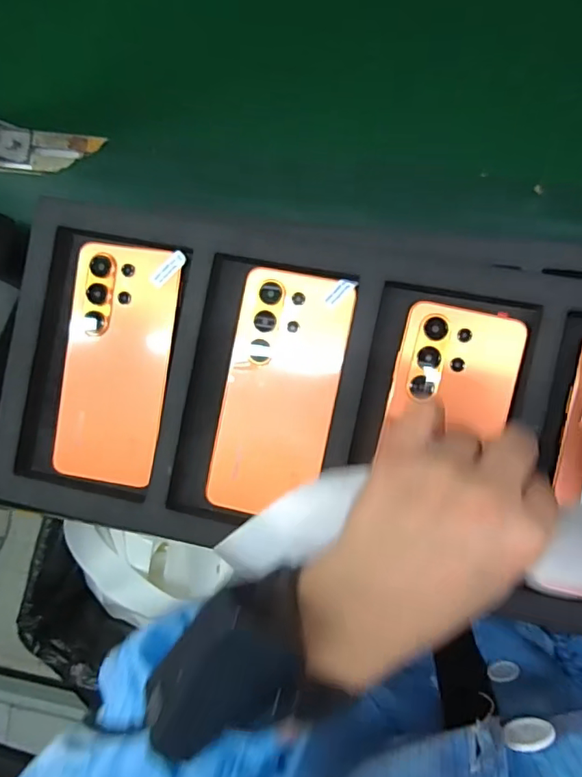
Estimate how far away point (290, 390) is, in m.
0.36
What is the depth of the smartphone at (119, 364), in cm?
38.3
